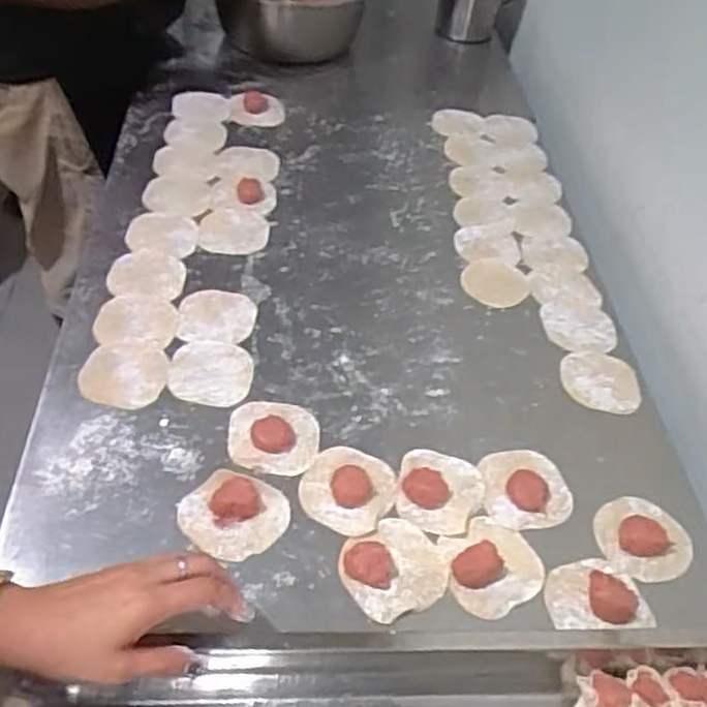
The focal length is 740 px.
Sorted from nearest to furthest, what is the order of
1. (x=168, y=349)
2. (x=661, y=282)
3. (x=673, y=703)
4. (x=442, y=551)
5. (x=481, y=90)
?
(x=673, y=703) < (x=442, y=551) < (x=168, y=349) < (x=661, y=282) < (x=481, y=90)

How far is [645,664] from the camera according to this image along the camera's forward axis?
0.531 m

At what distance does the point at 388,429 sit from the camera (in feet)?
2.257

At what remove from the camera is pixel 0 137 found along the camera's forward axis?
1.138 meters

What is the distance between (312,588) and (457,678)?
0.417 feet

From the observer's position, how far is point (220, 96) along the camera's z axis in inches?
41.99

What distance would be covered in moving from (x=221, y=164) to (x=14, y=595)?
64.5 cm

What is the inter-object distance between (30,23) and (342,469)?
988 millimetres

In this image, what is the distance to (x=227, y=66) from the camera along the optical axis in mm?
1159

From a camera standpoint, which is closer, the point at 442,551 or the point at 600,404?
the point at 442,551

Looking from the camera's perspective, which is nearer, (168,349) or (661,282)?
(168,349)

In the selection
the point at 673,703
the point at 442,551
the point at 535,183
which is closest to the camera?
the point at 673,703

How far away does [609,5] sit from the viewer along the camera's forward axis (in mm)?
1160

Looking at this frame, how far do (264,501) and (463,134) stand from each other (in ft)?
2.217

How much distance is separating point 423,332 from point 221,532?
311 millimetres

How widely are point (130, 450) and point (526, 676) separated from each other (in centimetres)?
37.4

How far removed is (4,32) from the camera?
1218mm

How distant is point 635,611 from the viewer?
584 millimetres

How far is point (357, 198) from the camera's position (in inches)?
36.70

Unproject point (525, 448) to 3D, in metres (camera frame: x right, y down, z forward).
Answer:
(0.161, 0.089, 0.691)

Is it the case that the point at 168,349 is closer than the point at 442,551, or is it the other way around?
the point at 442,551

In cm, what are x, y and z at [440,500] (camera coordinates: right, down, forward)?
(7.6, 12.8, 63.8)

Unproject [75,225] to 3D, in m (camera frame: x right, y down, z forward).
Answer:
(-0.473, -0.218, 1.256)
